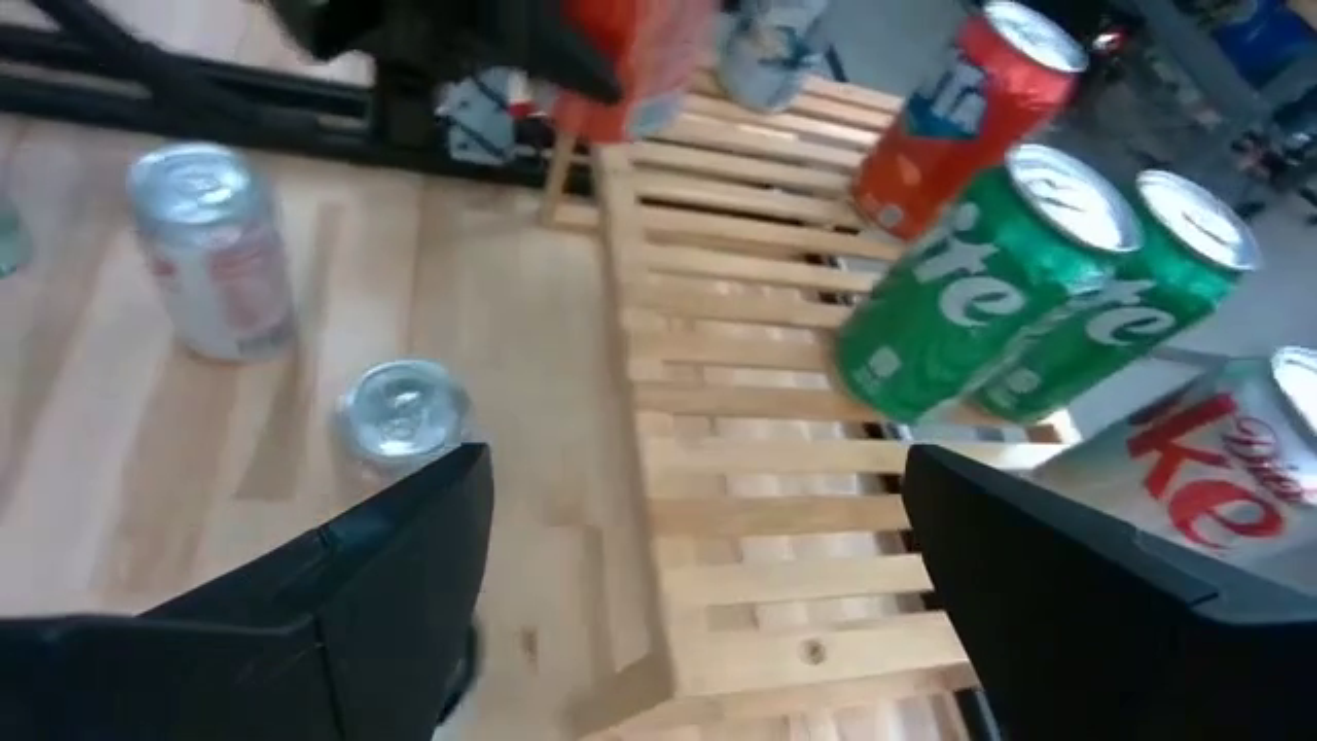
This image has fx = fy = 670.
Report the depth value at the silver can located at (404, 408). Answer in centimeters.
29.8 cm
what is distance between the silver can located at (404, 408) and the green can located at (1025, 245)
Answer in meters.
0.257 m
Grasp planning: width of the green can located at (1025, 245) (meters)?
0.049 m
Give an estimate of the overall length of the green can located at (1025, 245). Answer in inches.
4.9 in
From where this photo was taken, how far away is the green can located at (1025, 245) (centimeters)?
23.1 cm
